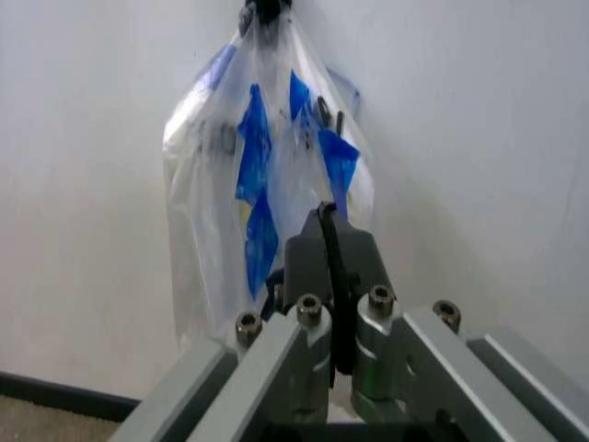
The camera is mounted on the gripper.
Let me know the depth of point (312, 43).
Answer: Roughly 41.4 cm.
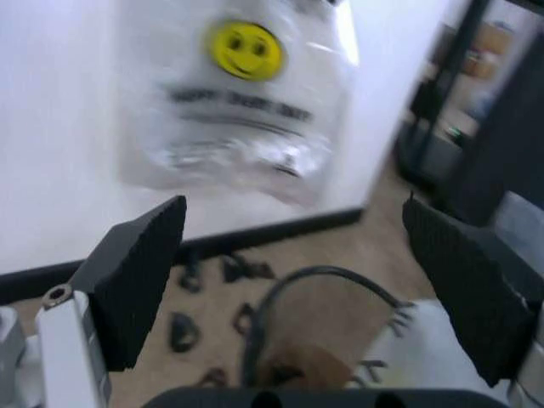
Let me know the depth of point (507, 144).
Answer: Roughly 66.8 cm.
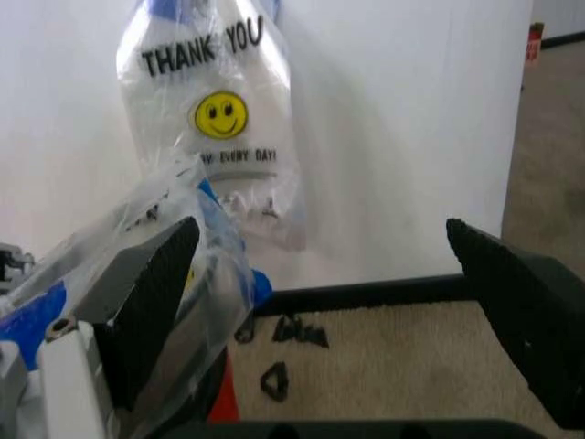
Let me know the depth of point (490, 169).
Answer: Roughly 54.4 cm.
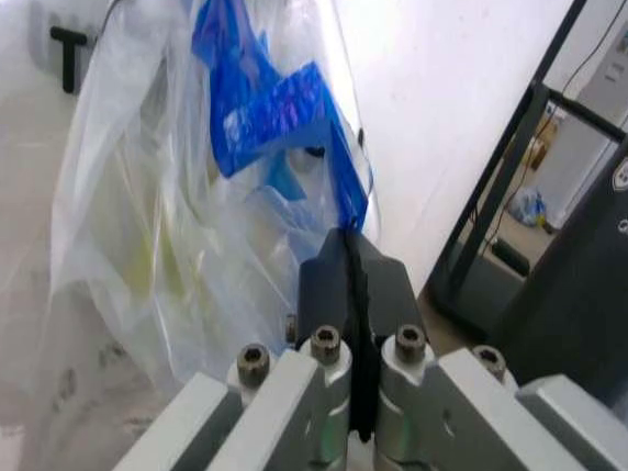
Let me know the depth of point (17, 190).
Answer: Roughly 22.7 cm.
